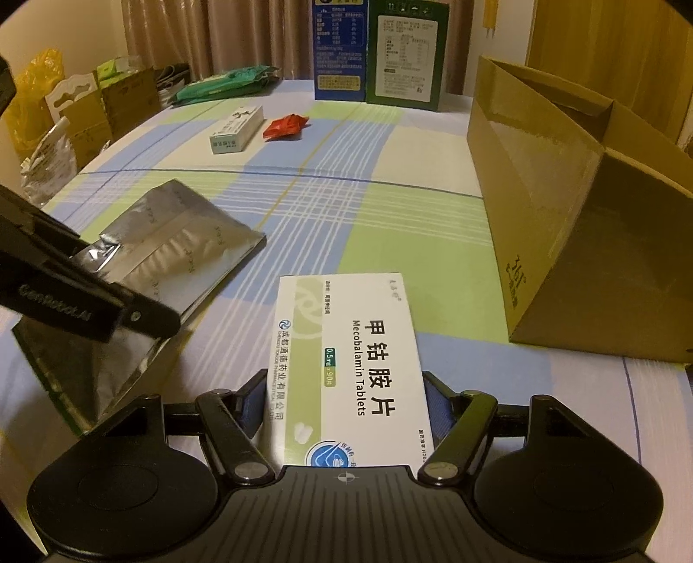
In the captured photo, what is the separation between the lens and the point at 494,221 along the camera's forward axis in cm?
24.4

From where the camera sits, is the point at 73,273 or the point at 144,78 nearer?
the point at 73,273

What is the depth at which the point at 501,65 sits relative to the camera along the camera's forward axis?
0.954 ft

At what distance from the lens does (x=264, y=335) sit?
0.617 feet

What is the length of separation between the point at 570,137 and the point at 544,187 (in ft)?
0.123

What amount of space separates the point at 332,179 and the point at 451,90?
128.4 centimetres

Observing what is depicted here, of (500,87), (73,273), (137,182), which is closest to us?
(73,273)

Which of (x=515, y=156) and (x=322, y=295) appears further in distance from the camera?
(x=515, y=156)

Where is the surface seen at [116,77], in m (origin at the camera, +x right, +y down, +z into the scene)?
(-0.989, -0.962, 0.885)

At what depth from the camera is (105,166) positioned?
382 mm

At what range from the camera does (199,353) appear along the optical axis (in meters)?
0.178

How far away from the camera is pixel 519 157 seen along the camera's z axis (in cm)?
18.0

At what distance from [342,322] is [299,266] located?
0.311 ft

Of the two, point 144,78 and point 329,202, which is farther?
point 144,78

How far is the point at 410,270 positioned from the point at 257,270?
109mm

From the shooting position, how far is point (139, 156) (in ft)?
1.271

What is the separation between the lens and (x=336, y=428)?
11.1 cm

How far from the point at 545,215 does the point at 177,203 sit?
22.3 centimetres

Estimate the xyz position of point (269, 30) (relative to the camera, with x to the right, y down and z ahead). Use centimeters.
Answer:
(-34.6, -123.4, 107.8)

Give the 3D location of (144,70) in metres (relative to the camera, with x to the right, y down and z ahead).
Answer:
(-0.840, -0.960, 0.906)

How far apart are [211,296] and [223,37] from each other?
5.348 feet

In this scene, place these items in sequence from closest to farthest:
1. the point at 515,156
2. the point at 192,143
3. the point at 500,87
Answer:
the point at 515,156
the point at 500,87
the point at 192,143

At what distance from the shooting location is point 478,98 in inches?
12.04
